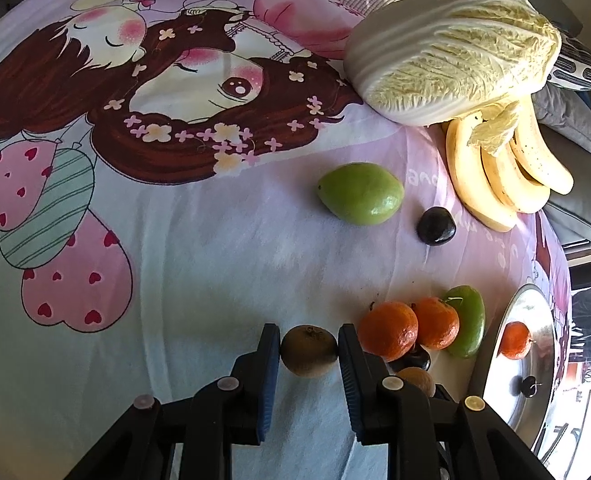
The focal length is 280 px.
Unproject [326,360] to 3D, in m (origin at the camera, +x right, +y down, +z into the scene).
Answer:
(0.013, 0.052, 0.111)

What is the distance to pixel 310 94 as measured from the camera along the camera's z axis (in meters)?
0.189

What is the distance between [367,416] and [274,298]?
8.5cm

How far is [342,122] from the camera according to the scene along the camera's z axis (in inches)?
7.60

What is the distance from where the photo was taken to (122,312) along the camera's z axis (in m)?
0.109

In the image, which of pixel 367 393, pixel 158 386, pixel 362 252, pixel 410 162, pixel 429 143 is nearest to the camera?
pixel 367 393

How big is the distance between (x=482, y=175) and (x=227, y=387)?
0.264 m

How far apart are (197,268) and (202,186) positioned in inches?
1.75

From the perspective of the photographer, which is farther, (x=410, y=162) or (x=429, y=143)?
(x=429, y=143)

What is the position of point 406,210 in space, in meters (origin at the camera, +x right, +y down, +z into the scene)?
(0.082, -0.023, 0.194)

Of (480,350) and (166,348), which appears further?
(480,350)

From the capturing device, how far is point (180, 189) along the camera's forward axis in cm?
13.6

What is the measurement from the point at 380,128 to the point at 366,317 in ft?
0.511

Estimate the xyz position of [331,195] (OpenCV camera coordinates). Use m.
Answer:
(0.020, -0.025, 0.154)

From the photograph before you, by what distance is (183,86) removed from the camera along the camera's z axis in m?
0.152

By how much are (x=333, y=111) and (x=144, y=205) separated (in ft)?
0.488

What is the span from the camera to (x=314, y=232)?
6.33 inches

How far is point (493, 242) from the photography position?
0.246 meters

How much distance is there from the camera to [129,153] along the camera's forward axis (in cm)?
13.0

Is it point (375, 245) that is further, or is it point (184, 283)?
point (375, 245)

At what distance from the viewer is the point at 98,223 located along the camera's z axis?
0.114 meters

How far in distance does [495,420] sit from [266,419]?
69mm

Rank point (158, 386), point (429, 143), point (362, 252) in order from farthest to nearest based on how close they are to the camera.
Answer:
point (429, 143) → point (362, 252) → point (158, 386)
